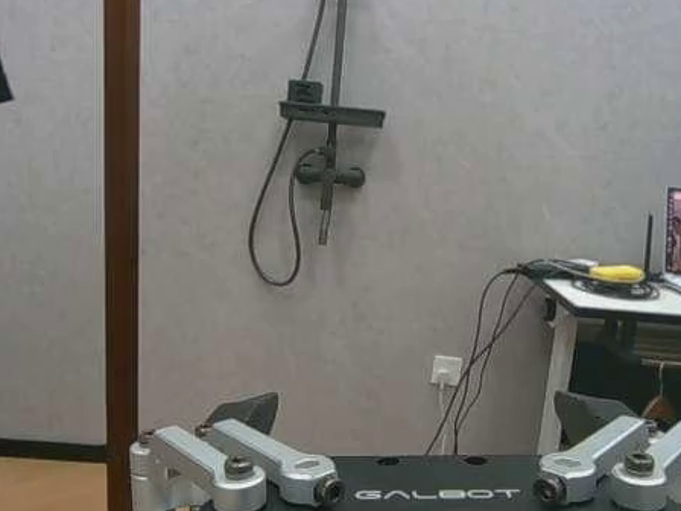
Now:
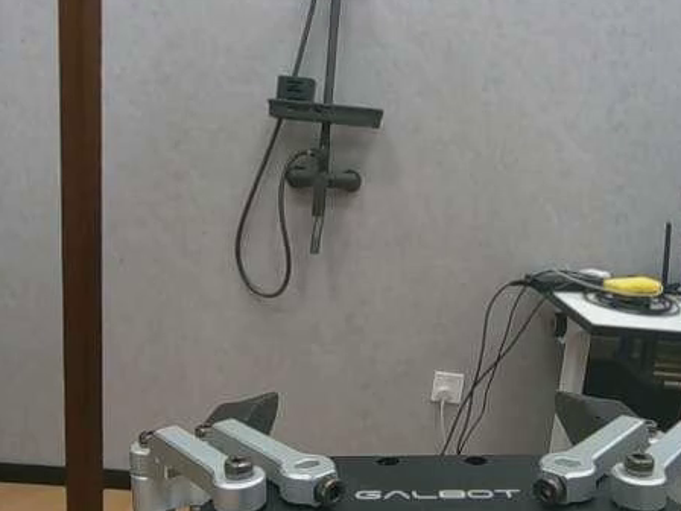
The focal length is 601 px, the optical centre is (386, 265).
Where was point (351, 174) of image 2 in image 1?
[356, 170]
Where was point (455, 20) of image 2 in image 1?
[452, 27]
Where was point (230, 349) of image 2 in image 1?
[243, 334]
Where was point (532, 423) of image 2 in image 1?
[525, 404]
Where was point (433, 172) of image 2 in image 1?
[433, 169]
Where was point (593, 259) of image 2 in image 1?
[581, 249]
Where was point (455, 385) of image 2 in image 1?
[453, 368]
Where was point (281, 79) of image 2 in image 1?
[292, 83]
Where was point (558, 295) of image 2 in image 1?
[548, 282]
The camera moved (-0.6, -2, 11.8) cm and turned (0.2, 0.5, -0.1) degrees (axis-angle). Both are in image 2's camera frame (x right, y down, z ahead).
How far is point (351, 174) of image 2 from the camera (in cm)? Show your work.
In image 1: (356, 170)
Lens distortion: small
Without the rotation = (356, 170) rotated by (-0.2, -0.5, 0.1) degrees = (351, 172)
Parallax in y = 172 - 174 = -2 px, too small to triangulate
Estimated depth ~ 156.2 cm
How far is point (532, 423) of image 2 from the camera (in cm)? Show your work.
In image 1: (525, 404)
Lens distortion: small
Without the rotation = (525, 404) rotated by (-0.2, -0.5, 0.1) degrees = (519, 406)
Parallax in y = 406 - 423 = -17 px
Pixels from centre = 406 - 265 = 141 px
Depth = (focal length * move down - pixels from centre * move ahead) / parallax = (601 * (-2) - 141 * 11.8) / (-17) = (-1202 - 1663.8) / (-17) = -2865.8 / (-17) = 168.6 cm
